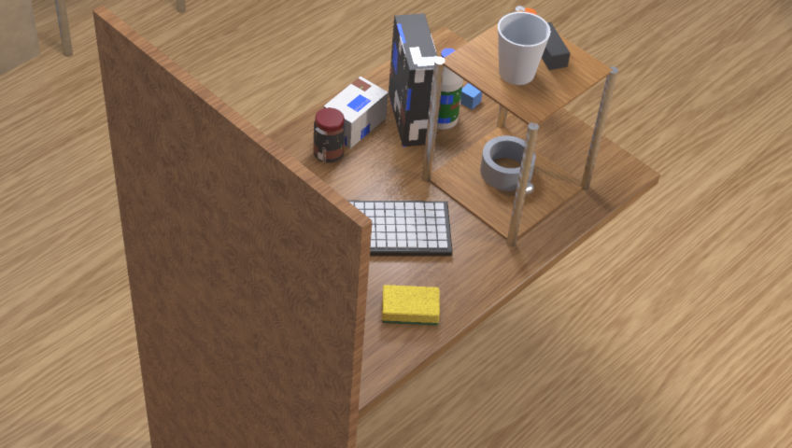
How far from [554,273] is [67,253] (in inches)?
49.54

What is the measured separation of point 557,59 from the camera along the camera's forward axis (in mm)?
2396

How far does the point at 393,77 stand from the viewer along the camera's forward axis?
8.915ft

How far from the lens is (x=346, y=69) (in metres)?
4.011

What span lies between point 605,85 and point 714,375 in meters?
1.170

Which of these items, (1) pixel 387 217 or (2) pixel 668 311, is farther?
(2) pixel 668 311

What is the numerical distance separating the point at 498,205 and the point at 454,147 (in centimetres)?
17.8

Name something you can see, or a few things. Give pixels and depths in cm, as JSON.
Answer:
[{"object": "cup", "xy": [521, 46], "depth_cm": 229.8}, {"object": "sponge", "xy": [410, 304], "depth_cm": 239.3}]

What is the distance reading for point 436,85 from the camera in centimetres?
244.5

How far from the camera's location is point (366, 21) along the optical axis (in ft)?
13.652

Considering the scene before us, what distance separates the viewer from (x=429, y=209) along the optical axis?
8.418 ft

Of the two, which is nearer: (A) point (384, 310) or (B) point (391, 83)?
(A) point (384, 310)

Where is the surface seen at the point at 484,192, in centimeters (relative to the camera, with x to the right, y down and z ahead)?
(17.1, -6.0, 261.8)

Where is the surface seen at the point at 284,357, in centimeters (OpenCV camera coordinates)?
(-19.0, 22.8, 230.1)

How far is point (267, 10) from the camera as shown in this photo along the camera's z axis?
164.06 inches

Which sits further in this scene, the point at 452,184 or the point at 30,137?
the point at 30,137

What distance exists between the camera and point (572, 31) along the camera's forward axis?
4.193 meters

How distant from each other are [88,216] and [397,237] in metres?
1.333
